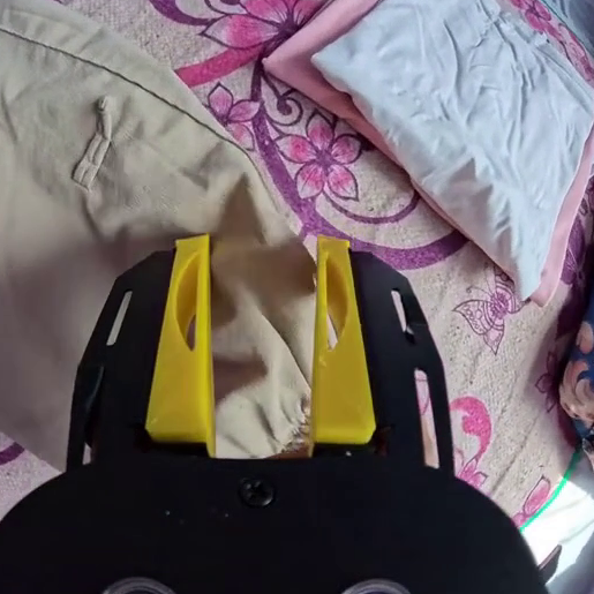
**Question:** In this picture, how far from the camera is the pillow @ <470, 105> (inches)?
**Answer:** about 9.4in

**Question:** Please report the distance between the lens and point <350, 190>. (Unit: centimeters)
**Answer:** about 24.1cm

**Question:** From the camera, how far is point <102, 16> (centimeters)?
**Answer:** about 18.4cm

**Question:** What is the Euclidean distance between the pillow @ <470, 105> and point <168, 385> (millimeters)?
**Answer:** about 316mm

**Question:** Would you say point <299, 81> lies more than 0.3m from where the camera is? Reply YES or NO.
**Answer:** NO

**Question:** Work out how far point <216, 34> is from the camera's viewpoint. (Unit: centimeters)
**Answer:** about 21.1cm

